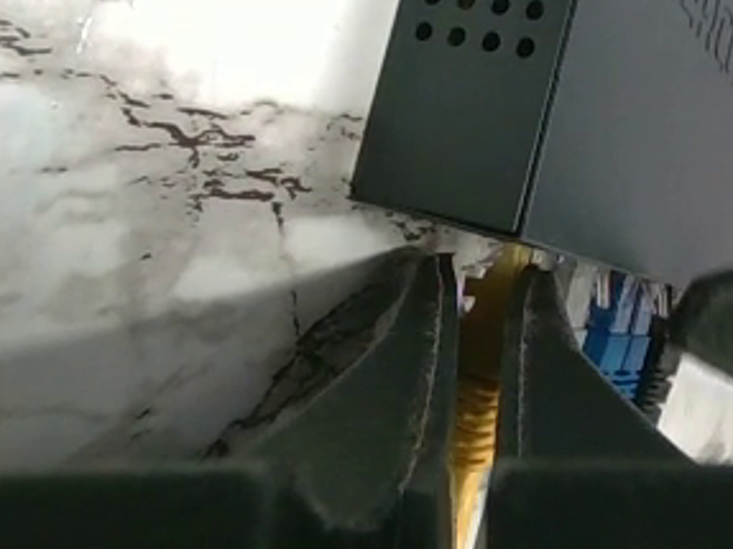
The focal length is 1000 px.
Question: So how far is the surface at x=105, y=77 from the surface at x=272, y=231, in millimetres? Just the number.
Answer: 32

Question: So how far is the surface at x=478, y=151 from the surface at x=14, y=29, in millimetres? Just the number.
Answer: 56

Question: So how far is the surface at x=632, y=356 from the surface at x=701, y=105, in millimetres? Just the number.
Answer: 56

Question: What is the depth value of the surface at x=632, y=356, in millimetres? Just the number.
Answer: 206

